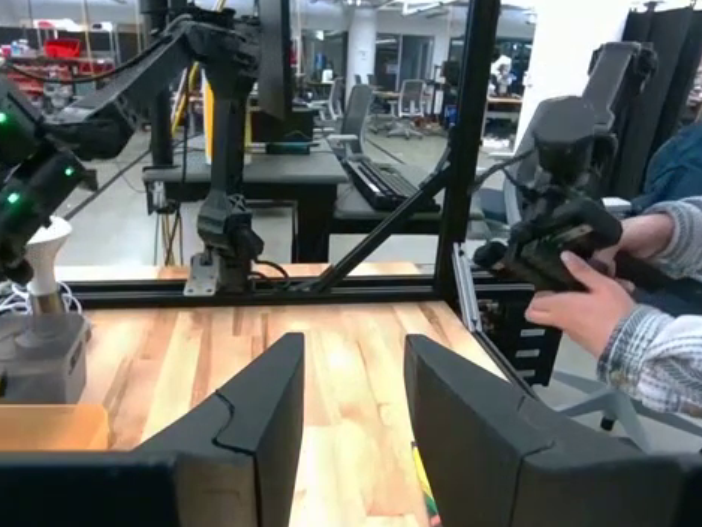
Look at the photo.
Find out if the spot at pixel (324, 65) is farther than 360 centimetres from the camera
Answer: Yes.
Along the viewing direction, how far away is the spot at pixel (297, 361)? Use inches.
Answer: 3.5 inches.
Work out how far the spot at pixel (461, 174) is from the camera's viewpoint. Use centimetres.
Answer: 75.2 centimetres.
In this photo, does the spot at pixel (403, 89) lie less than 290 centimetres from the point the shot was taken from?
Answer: No.
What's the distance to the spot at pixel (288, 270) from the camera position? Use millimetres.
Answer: 916 millimetres.
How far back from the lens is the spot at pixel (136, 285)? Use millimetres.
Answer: 794 millimetres.
